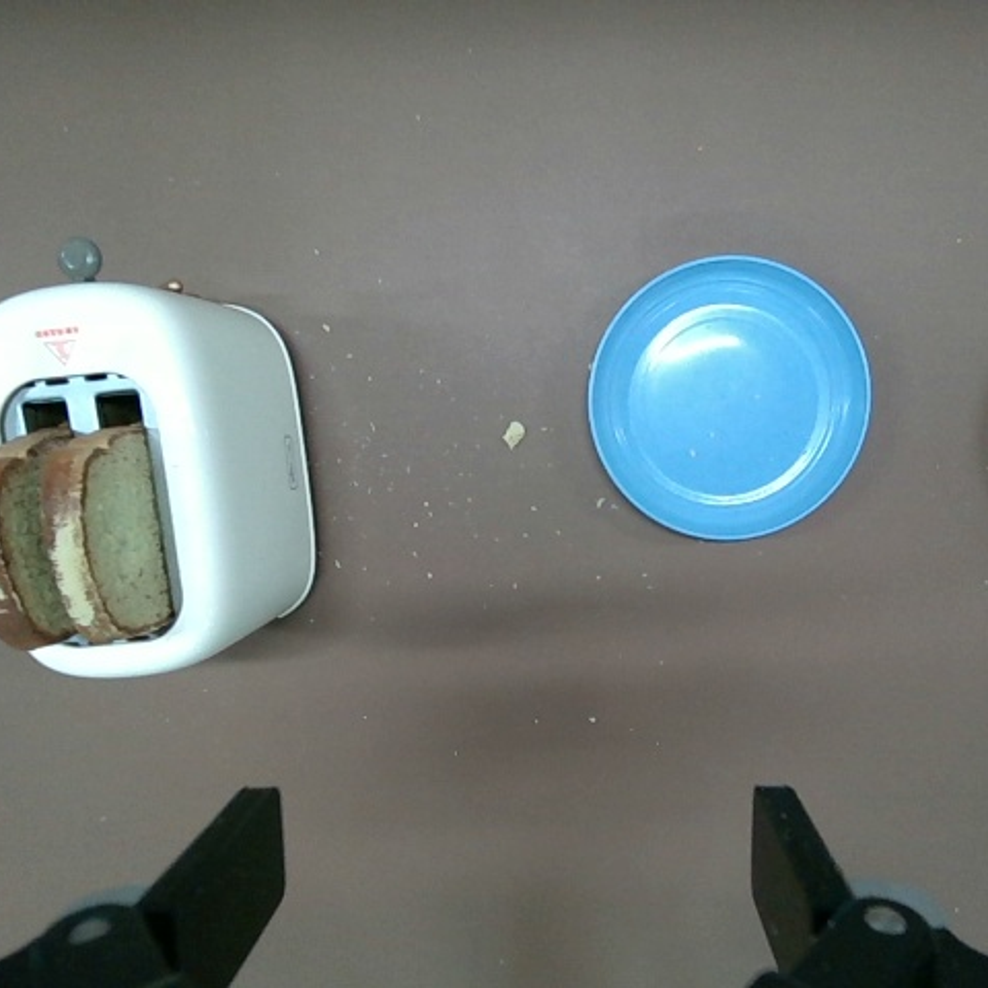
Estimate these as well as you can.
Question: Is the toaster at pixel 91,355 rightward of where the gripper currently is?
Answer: no

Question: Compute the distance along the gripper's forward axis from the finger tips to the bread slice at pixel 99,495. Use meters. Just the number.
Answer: 0.227

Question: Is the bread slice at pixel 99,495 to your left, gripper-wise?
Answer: yes

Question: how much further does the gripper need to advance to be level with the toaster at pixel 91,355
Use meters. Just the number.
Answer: 0.277

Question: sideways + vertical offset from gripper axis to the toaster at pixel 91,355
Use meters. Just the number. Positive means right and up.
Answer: (-0.251, 0.119)

